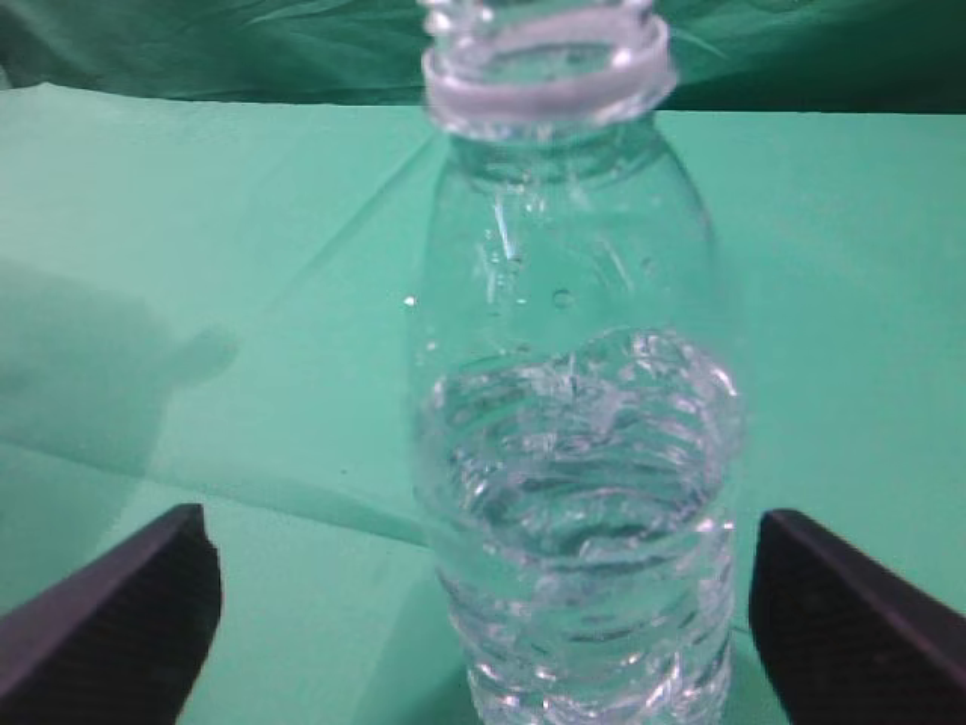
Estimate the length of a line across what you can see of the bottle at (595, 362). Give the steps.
Actual size ≈ 13.0 cm
Edge pixels: (411, 362), (728, 362)
Size in pixels = 728 - 411 = 317 px
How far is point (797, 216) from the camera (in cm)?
36.1
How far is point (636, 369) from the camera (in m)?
0.296
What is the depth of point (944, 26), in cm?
41.6
